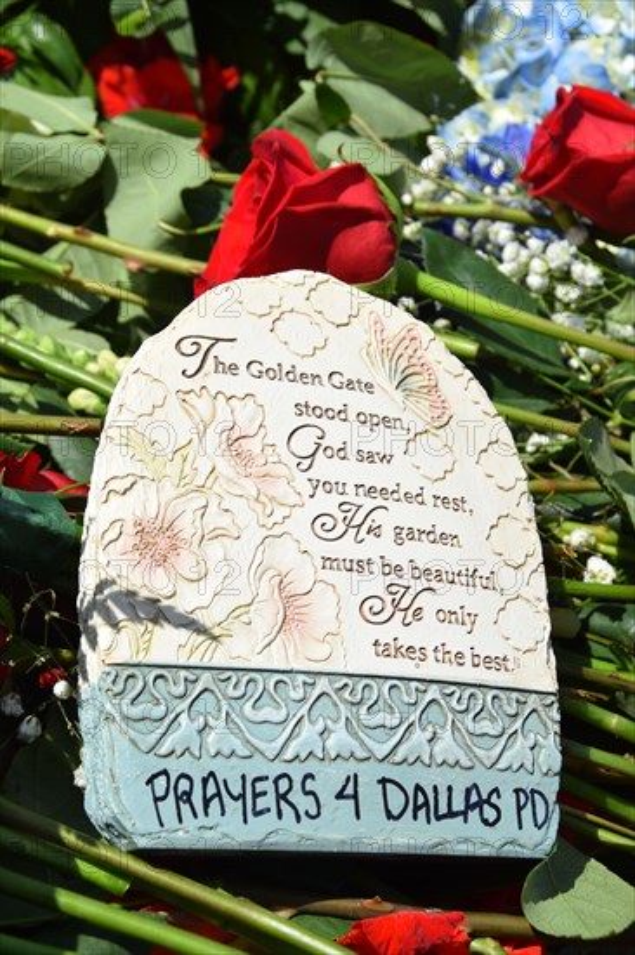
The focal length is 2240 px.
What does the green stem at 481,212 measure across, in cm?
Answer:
Looks like 0.6 cm.
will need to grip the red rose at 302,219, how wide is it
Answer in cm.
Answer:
I'd estimate 5.6 cm.
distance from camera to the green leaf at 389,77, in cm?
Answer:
92.5 cm.
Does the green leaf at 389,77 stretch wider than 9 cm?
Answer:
No
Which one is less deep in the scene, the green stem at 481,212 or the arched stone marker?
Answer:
That's the arched stone marker.
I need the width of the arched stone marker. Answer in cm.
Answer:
Something like 17.5 cm.
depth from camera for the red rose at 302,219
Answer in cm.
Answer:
Close to 74.9 cm.
